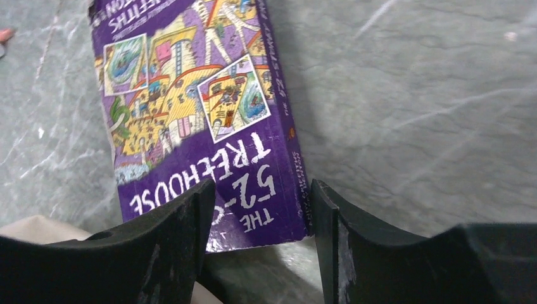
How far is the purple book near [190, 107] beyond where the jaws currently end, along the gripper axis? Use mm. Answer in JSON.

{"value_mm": 44}

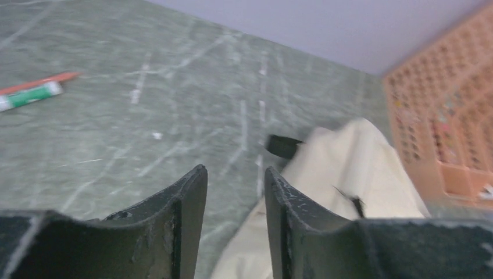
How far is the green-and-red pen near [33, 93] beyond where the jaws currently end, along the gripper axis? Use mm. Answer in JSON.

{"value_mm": 183}

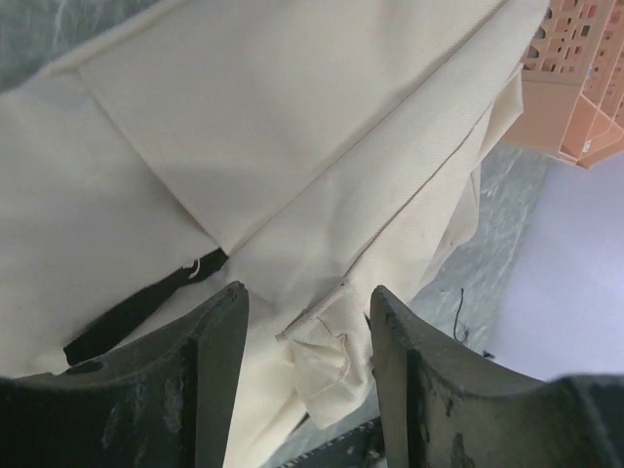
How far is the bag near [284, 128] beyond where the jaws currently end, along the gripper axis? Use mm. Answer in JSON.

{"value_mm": 73}

